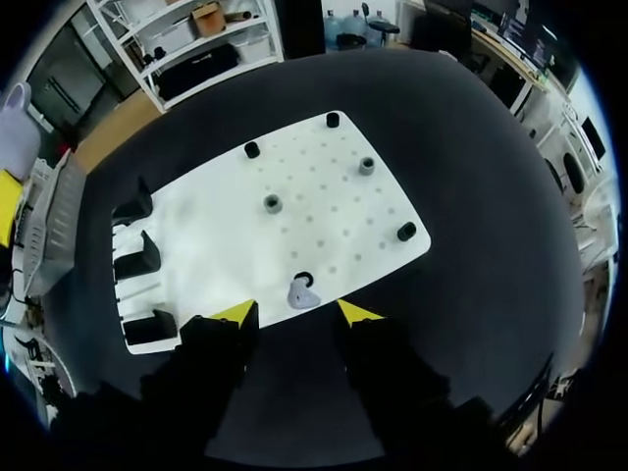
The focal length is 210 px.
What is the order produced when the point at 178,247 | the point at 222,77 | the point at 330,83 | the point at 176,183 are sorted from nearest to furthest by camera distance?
1. the point at 178,247
2. the point at 176,183
3. the point at 330,83
4. the point at 222,77

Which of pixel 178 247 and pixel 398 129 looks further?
pixel 398 129

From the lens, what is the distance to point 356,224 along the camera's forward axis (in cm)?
14.8

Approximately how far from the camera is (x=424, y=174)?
0.533 ft

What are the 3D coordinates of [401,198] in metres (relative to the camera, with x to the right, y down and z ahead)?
(0.079, -0.024, 0.151)

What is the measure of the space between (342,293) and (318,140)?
132 millimetres

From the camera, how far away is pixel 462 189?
15.4 centimetres

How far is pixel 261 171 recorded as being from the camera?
17.2 cm

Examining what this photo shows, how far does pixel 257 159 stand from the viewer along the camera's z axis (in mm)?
177

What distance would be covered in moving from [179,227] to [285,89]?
0.672 ft

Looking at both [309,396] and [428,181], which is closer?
[309,396]

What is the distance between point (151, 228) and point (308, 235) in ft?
0.510

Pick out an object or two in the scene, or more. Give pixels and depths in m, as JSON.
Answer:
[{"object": "pale earbud", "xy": [302, 293], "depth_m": 0.105}, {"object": "white board", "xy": [324, 196], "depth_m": 0.158}]

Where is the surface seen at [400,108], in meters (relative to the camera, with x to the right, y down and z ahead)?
(0.115, -0.140, 0.193)

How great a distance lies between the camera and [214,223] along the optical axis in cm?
16.1

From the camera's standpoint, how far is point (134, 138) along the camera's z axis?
0.804 feet

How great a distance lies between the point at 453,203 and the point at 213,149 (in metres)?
0.245

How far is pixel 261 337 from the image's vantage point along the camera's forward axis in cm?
13.4
